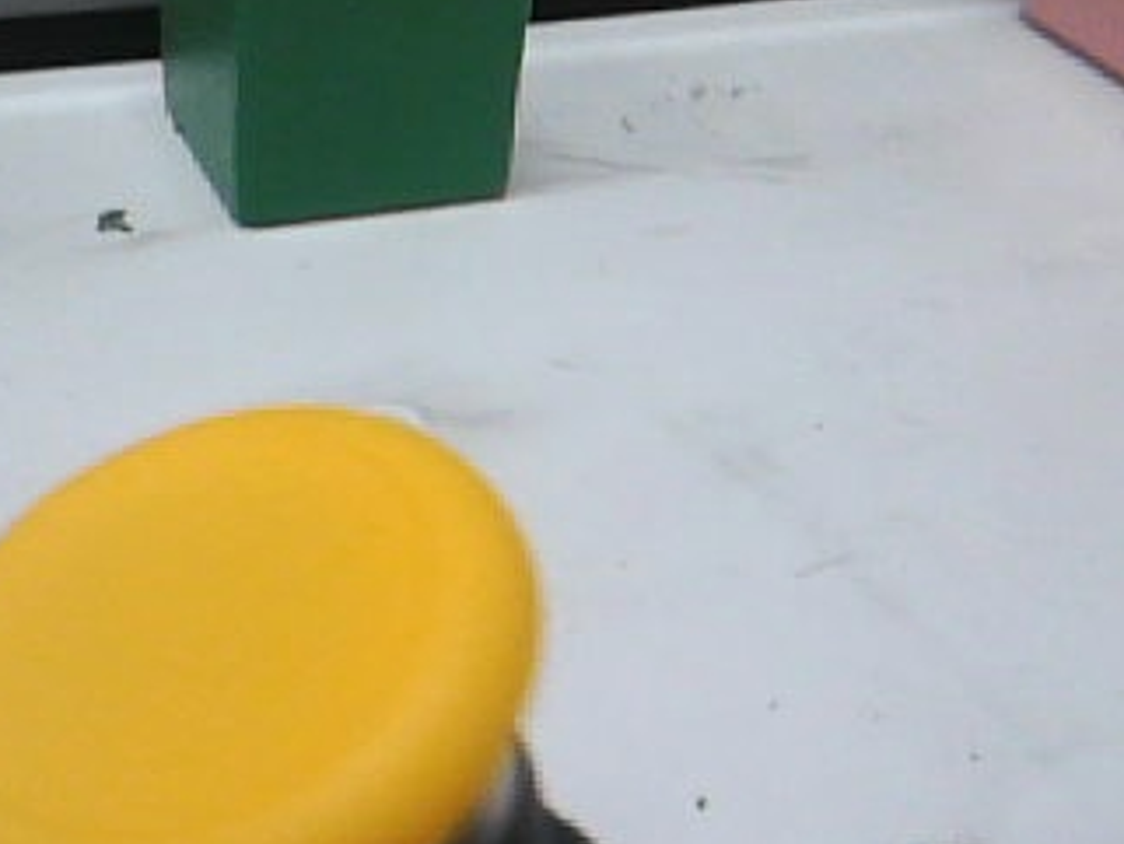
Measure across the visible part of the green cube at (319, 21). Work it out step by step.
Actual span: about 6.3 cm
Opposite edges: (162, 21), (523, 21)
Apparent span = 523 - 162 = 361 px
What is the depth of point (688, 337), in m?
0.265
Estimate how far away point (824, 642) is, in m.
0.213
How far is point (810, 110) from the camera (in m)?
0.331
